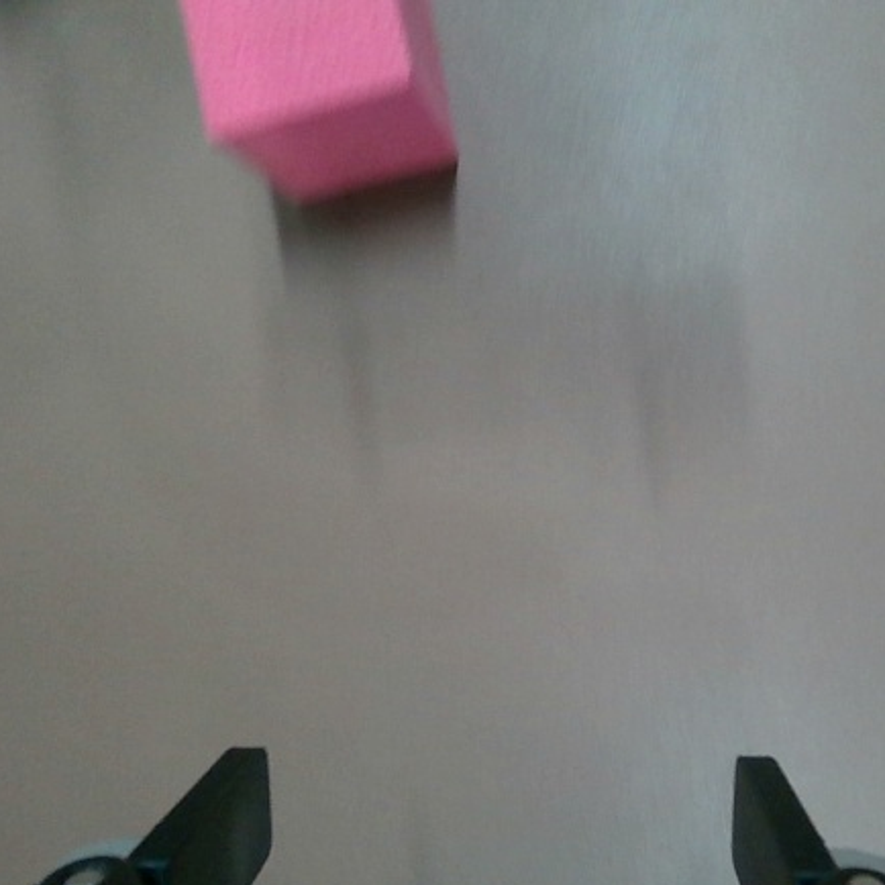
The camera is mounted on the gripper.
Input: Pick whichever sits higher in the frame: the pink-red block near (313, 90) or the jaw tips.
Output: The pink-red block near (313, 90) is higher in the frame.
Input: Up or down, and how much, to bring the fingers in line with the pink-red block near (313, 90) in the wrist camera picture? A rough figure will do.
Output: In the wrist camera image, the vertical offset of the pink-red block near (313, 90) from the gripper's pointing line is 7 in up.
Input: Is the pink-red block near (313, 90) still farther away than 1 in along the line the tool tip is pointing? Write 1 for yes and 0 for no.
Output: 1
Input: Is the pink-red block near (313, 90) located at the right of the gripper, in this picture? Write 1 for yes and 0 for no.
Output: 0
